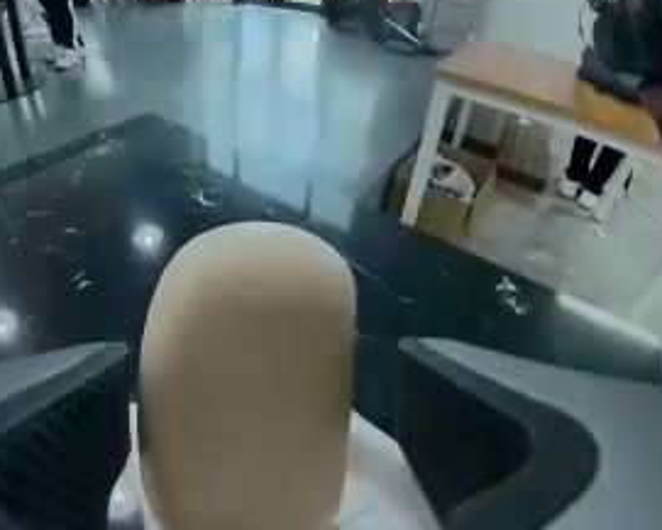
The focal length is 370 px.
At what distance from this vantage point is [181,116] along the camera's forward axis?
176.3 cm

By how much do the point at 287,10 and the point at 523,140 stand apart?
3.801 metres

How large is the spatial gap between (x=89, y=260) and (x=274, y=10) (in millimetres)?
5355

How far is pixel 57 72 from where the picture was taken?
1.940 meters

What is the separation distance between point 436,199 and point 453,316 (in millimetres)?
1350

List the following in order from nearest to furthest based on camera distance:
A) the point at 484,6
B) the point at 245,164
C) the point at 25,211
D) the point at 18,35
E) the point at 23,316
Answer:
the point at 23,316 < the point at 25,211 < the point at 245,164 < the point at 18,35 < the point at 484,6

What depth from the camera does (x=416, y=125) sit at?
2095 millimetres

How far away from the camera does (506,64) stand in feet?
4.102

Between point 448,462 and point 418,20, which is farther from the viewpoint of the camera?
point 418,20

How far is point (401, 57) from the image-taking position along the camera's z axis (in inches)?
126.79

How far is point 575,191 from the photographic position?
210.3cm

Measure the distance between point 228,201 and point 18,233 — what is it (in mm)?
171

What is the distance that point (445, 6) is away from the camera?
3151 mm

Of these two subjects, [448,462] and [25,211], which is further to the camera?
[25,211]

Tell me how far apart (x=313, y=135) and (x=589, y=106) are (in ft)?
4.121

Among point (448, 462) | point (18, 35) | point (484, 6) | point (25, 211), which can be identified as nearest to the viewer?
point (448, 462)

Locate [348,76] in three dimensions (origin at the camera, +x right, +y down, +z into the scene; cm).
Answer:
(16.6, -139.9, 255.0)

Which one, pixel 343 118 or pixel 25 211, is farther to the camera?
pixel 343 118

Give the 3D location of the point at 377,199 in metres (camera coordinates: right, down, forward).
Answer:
(0.206, -0.280, 1.606)

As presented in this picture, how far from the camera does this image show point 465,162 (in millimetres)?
1791

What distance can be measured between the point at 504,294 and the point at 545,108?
103.3 cm

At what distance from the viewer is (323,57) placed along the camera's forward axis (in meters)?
2.860

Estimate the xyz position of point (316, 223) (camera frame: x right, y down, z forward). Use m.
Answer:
(-0.011, -0.031, 0.281)
